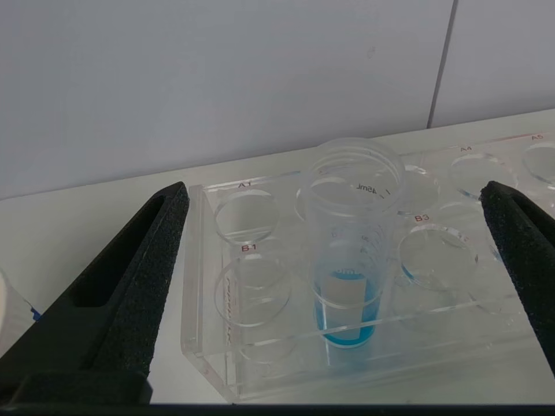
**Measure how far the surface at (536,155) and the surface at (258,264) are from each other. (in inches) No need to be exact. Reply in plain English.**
As the crow flies, the surface at (536,155) to the surface at (258,264) is 6 inches.

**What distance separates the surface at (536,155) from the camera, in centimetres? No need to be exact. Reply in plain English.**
The surface at (536,155) has a depth from the camera of 17 centimetres.

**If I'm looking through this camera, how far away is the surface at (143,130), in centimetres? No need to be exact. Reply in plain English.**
Along the camera's viewing axis, the surface at (143,130) is 28 centimetres out.

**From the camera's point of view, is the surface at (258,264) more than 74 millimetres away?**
Yes.

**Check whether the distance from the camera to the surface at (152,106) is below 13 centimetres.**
No.

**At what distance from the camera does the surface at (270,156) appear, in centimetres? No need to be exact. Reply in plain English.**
The depth of the surface at (270,156) is 31 centimetres.

